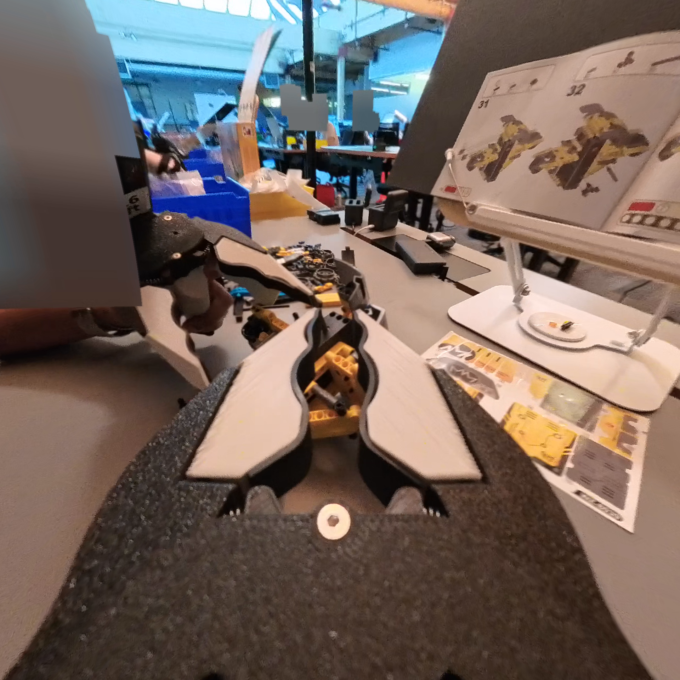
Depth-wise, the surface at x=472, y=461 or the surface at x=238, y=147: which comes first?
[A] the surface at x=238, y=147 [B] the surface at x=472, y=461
B
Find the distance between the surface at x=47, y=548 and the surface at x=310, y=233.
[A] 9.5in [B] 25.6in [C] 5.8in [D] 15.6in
B
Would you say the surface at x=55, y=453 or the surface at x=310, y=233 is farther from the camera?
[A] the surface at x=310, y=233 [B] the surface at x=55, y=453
A
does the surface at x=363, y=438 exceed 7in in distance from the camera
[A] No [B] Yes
A
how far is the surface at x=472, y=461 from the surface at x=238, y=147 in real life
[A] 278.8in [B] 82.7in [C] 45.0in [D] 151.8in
C
